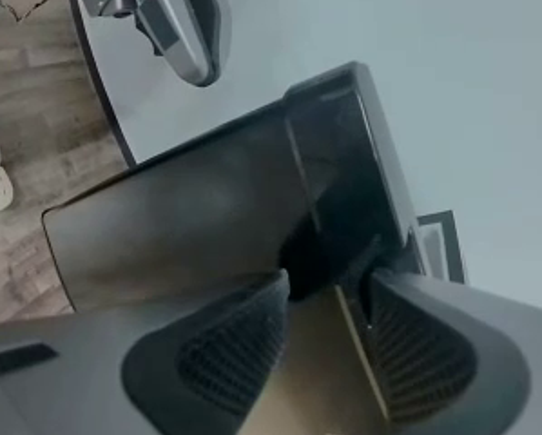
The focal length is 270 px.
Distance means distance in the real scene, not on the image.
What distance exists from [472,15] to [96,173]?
1453 millimetres

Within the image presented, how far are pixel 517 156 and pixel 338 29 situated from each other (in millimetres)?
559

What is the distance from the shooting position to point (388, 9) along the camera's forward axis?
45.6cm

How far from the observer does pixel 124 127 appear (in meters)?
1.120

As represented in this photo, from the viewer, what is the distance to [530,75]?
38.2 centimetres

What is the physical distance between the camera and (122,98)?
1039mm

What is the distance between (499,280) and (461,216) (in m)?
0.289

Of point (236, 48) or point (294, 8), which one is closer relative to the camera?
point (294, 8)

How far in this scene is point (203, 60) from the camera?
190mm

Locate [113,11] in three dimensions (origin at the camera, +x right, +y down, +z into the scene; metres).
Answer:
(-0.152, -0.170, 0.189)

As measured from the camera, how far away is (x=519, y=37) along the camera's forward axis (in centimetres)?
35.0

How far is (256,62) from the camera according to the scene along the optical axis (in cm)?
68.7

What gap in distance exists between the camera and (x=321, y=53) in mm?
590

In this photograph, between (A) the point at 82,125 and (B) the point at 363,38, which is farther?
(A) the point at 82,125

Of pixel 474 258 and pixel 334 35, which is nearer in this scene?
pixel 334 35

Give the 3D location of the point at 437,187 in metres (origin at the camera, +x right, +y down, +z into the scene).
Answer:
(0.437, -0.061, 0.642)

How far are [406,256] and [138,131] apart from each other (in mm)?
1204

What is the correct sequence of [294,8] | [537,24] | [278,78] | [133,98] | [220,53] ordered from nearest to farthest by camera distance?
[220,53] → [537,24] → [294,8] → [278,78] → [133,98]

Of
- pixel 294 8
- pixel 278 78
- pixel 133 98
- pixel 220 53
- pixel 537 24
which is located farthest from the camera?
pixel 133 98

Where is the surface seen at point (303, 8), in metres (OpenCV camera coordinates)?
(0.065, -0.512, 0.543)

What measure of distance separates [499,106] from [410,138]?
23.4 centimetres

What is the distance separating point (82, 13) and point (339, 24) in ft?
3.882

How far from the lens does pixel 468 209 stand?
0.633 meters
